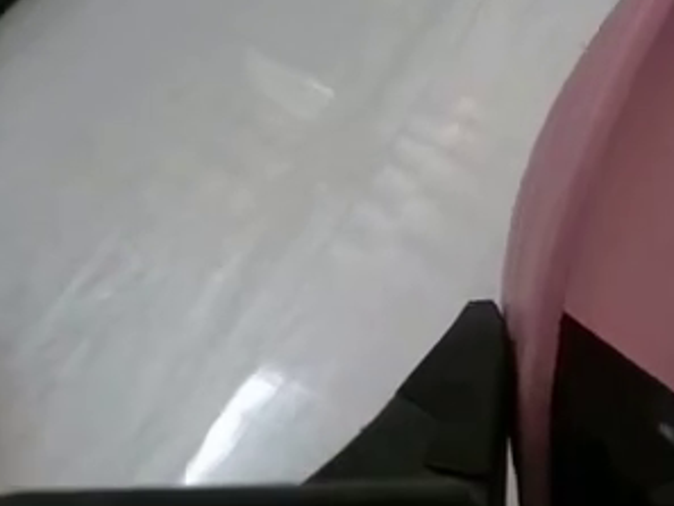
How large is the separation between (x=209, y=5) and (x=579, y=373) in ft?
1.125

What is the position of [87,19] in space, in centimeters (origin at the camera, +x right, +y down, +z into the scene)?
(-12.1, -11.6, 37.7)

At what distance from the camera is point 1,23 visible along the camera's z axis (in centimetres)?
37.7

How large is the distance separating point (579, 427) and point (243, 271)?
0.280 metres

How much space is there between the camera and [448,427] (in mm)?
68

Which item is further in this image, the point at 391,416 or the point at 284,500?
the point at 391,416

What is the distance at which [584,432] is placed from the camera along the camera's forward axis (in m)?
0.068

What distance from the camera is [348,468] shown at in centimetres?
6.3

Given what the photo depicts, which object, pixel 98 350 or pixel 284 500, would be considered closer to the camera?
pixel 284 500

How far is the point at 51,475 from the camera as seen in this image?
0.322 metres

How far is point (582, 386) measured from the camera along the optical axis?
0.075 metres

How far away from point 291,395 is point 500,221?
0.408ft

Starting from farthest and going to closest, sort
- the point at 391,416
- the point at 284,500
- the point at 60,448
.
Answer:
1. the point at 60,448
2. the point at 391,416
3. the point at 284,500

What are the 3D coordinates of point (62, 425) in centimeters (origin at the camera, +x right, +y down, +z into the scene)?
(-11.1, 7.0, 32.6)

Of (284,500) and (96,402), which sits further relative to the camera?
(96,402)

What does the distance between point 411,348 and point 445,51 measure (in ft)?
0.503

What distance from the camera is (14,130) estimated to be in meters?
0.362

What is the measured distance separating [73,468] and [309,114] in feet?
0.606

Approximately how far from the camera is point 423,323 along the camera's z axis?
333 mm

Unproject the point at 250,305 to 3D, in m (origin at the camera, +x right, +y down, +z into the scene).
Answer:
(-0.037, 0.023, 0.337)

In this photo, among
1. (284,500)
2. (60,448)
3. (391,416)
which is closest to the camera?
(284,500)

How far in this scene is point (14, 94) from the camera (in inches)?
14.43

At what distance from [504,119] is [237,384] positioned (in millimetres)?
179
